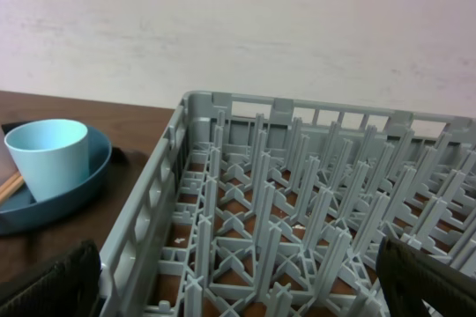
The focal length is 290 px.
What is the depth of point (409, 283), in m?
0.078
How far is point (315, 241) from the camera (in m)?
0.290
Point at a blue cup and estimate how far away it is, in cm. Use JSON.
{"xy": [47, 142], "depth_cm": 32.8}
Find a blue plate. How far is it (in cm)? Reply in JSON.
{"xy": [21, 215], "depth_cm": 26.6}
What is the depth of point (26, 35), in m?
0.564
